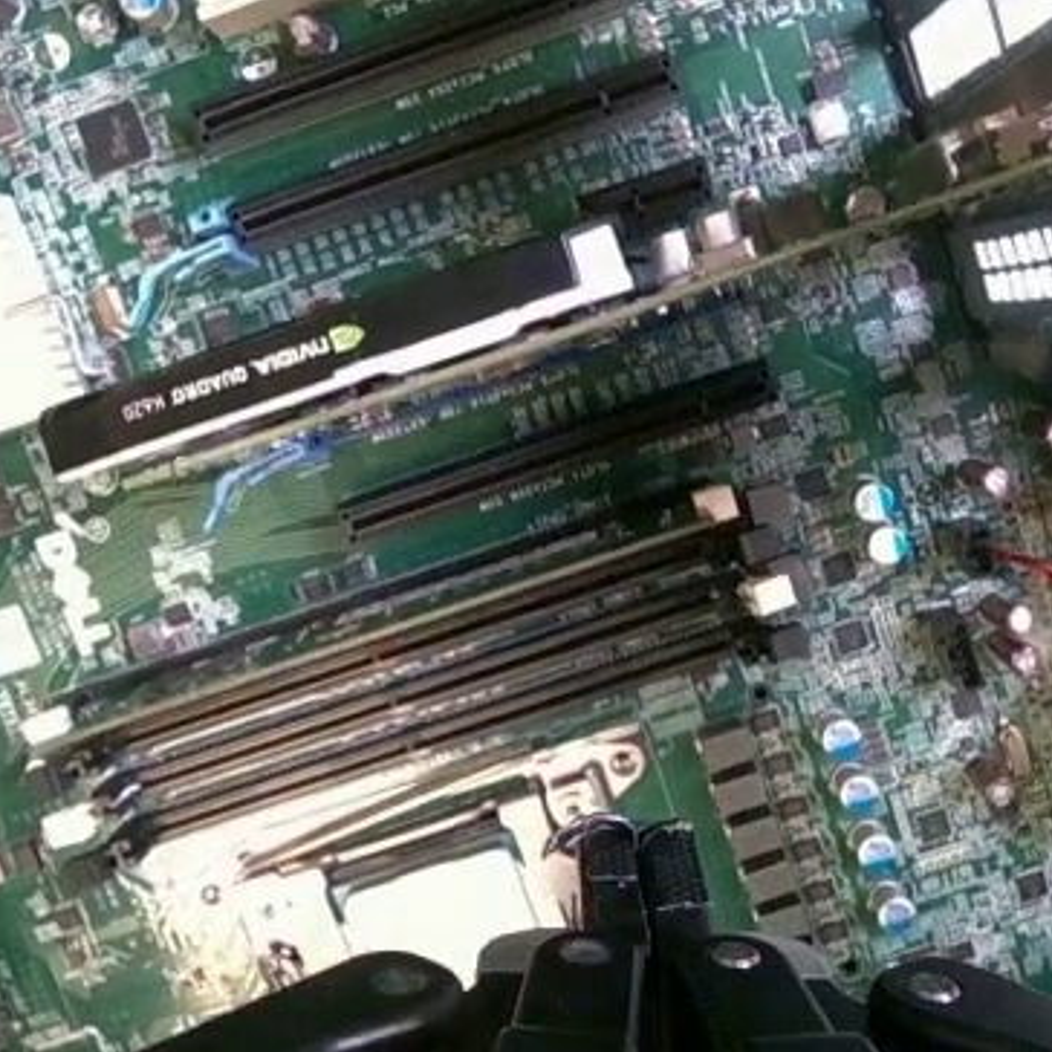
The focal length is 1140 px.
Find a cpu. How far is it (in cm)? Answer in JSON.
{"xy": [408, 906], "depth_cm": 23.9}
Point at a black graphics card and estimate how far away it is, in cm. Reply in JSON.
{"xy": [319, 371], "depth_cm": 16.0}
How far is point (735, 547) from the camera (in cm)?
21.9
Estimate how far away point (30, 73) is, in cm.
22.1
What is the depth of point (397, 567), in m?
0.235
